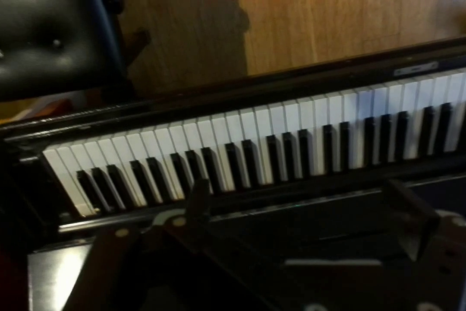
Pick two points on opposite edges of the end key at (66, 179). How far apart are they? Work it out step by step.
True span ≈ 13.8 cm
Edge pixels: (47, 148), (86, 213)
Span in the image = sqrt((86 - 47)^2 + (213 - 148)^2) = 76 px
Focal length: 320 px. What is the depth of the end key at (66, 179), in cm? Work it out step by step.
Distance = focal length * true span / span in the image = 320 * 13.8 / 76 = 58.1 cm
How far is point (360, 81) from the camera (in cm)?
50.8
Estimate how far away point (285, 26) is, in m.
1.162
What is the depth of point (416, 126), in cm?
53.6
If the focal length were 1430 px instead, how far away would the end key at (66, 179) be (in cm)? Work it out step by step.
Distance = focal length * true span / span in the image = 1430 * 13.8 / 76 = 259.7 cm
